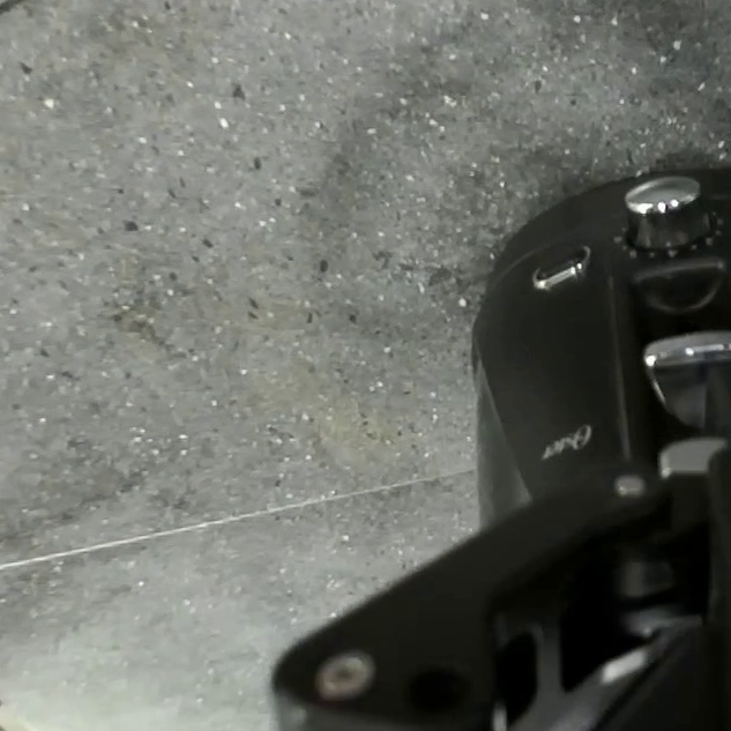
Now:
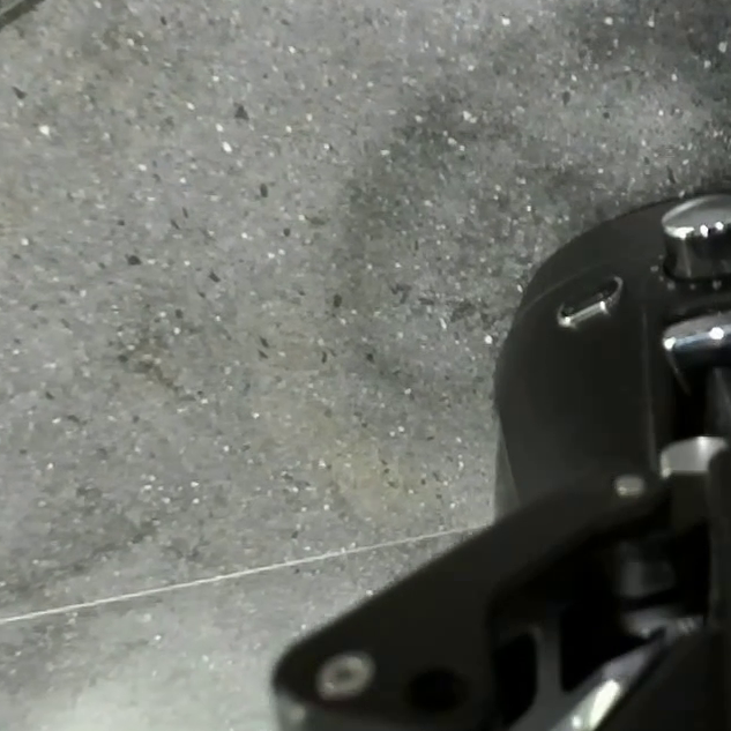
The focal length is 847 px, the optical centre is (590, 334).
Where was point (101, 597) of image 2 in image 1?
[87, 545]
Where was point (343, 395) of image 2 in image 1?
[326, 353]
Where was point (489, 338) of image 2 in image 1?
[463, 302]
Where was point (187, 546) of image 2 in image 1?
[174, 495]
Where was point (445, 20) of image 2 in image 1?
[429, 13]
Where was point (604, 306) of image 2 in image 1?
[574, 271]
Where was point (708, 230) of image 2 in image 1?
[665, 207]
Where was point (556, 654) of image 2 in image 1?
on the gripper
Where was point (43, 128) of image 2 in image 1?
[48, 102]
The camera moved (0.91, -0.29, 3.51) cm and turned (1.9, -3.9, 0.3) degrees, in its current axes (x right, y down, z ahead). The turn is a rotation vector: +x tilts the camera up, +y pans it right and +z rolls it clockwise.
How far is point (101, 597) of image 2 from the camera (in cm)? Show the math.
Match in image 1: (87, 545)
Lens distortion: small
Corrected for the turn = (87, 545) rotated by (-1.9, 3.9, -0.3) degrees = (159, 569)
Parallax in x = 159 - 101 = 58 px
Pixels from centre = 159 - 590 = -431 px
Depth = (focal length * move right - pixels from centre * move ahead) / parallax = (847 * 0.91 - (-431) * 3.51) / 58 = (770.77 - (-1512.81)) / 58 = 2283.58 / 58 = 39.4 cm
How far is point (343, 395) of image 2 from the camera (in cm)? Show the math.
Match in image 1: (326, 353)
Lens distortion: small
Corrected for the turn = (326, 353) rotated by (-1.9, 3.9, -0.3) degrees = (388, 382)
Parallax in x = 388 - 343 = 45 px
Pixels from centre = 388 - 590 = -202 px
Depth = (focal length * move right - pixels from centre * move ahead) / parallax = (847 * 0.91 - (-202) * 3.51) / 45 = (770.77 - (-709.02)) / 45 = 1479.79 / 45 = 32.9 cm
